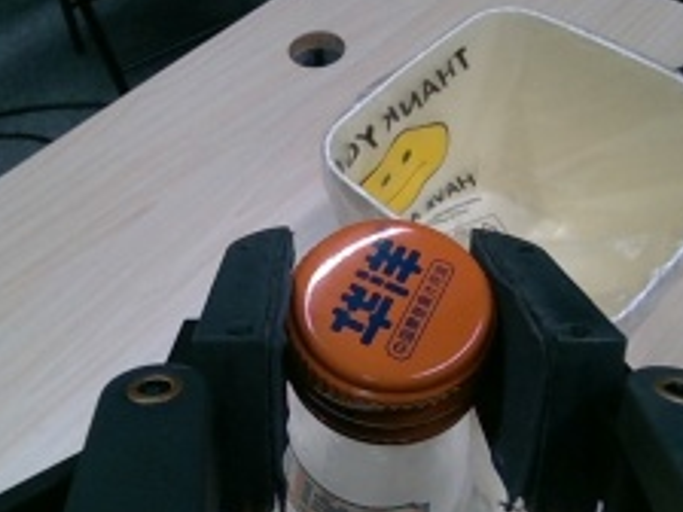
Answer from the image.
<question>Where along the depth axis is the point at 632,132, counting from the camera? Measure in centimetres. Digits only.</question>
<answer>35.8</answer>
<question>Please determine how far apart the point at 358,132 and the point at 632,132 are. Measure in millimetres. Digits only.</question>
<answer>150</answer>
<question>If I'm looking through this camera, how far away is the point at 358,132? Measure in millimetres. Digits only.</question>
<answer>334</answer>
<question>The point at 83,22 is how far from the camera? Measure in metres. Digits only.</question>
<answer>1.581</answer>
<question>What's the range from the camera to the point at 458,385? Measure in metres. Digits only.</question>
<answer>0.085</answer>
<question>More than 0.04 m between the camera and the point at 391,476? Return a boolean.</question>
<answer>True</answer>
